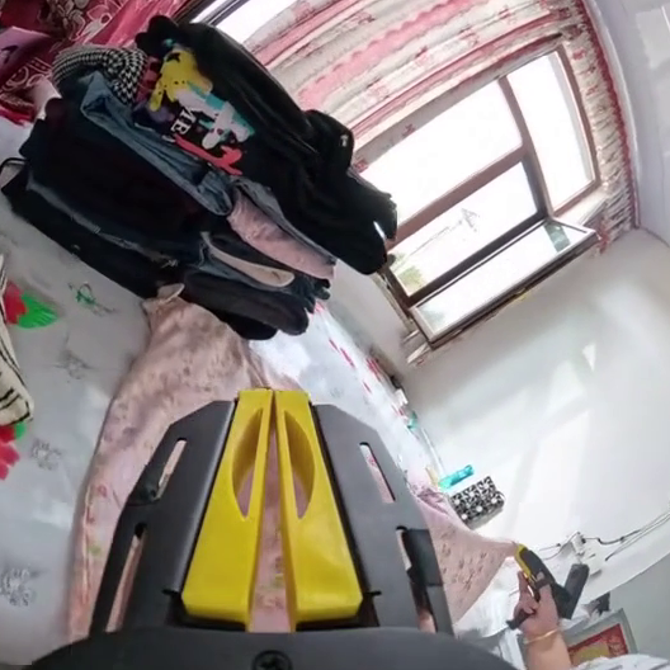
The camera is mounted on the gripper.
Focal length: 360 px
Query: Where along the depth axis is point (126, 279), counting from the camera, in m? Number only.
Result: 0.647
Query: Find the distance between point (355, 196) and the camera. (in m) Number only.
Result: 0.807
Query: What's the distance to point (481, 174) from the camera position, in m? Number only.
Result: 2.587
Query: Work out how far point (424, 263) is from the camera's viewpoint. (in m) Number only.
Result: 3.029
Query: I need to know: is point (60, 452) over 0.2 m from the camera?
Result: yes
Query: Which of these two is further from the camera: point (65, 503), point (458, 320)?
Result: point (458, 320)
